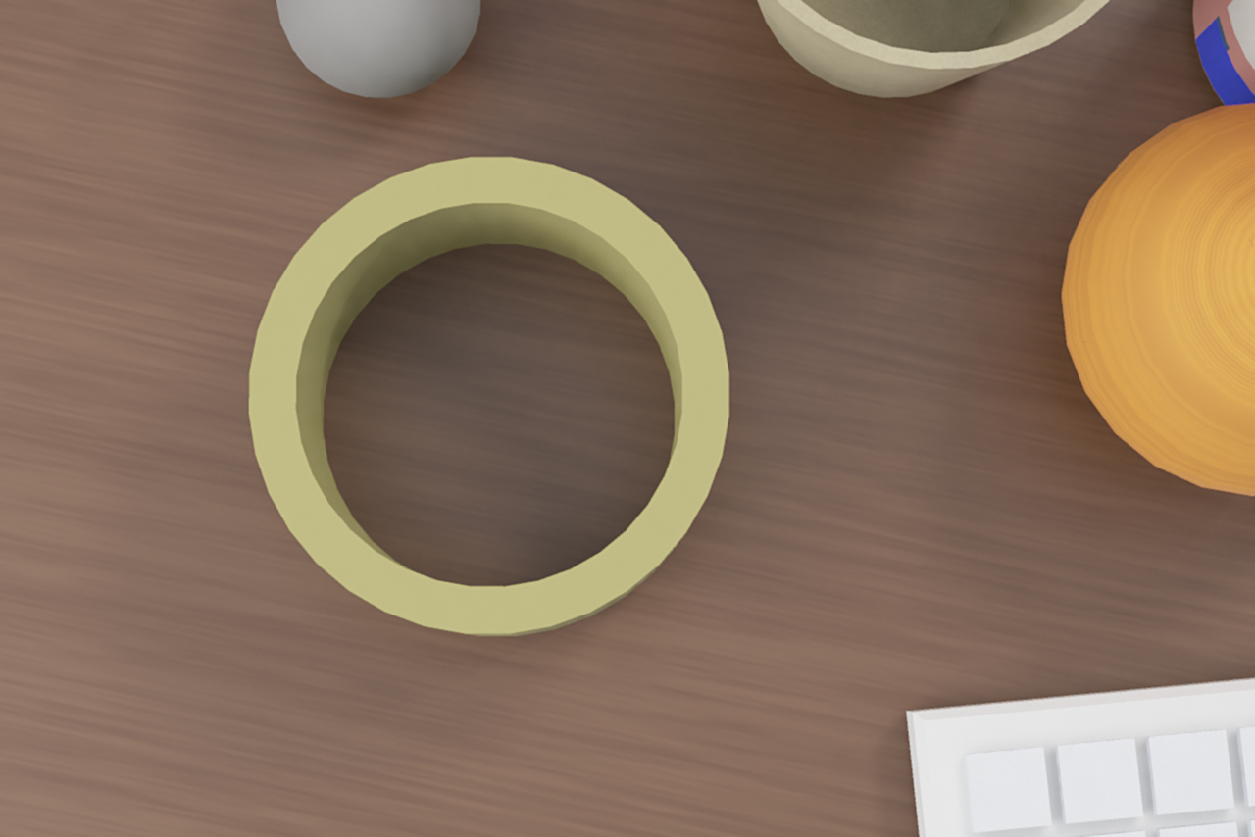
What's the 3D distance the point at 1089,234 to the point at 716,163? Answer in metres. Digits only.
0.09
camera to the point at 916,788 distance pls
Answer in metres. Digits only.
0.51
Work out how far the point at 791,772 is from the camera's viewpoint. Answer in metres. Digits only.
0.52
